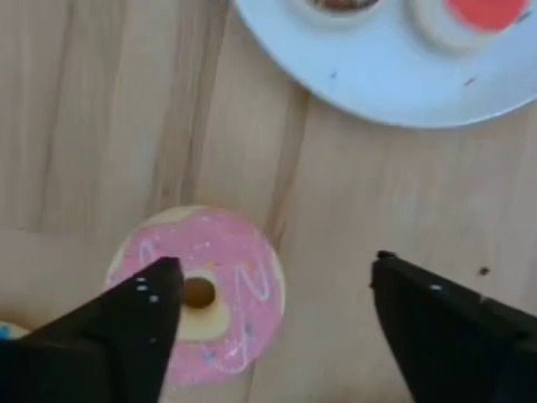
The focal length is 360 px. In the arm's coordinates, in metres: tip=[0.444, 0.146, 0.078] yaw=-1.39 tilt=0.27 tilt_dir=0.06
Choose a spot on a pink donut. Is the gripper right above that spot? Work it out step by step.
Pink donut: pixel (199, 234)
Going straight down, the gripper lands at: (262, 233)
Offset right in the image: about -0.027 m
Offset up in the image: about 0.002 m
Image right, in the arm's axes = (cos(yaw), sin(yaw)) = (cos(-1.39), sin(-1.39)) = (0.180, -0.984)
Image up, in the arm's axes = (-sin(yaw), cos(yaw)) = (0.984, 0.180)
Move = offset right * image right + offset up * image up = -0.027 * (0.180, -0.984) + 0.002 * (0.984, 0.180) = (-0.003, 0.027) m
Target = tip + move = (0.444, 0.146) + (-0.003, 0.027) = (0.441, 0.173) m
Length of the move = sqrt((-0.003)^2 + 0.027^2) = 0.027 m
Lined up (within 0.02 m)? 0.027 >= 0.02, so no
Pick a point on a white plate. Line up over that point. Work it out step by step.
White plate: pixel (368, 65)
Going straight down, the gripper lands at: (262, 233)
Offset right in the image: about 0.049 m
Offset up in the image: about 0.077 m
Image right, in the arm's axes = (cos(yaw), sin(yaw)) = (cos(-1.39), sin(-1.39)) = (0.180, -0.984)
Image up, in the arm's axes = (-sin(yaw), cos(yaw)) = (0.984, 0.180)
Move = offset right * image right + offset up * image up = 0.049 * (0.180, -0.984) + 0.077 * (0.984, 0.180) = (0.085, -0.034) m
Target = tip + move = (0.444, 0.146) + (0.085, -0.034) = (0.529, 0.112) m
Length of the move = sqrt(0.085^2 + (-0.034)^2) = 0.092 m
Lined up before moving (within 0.02 m)? 0.092 >= 0.02, so no
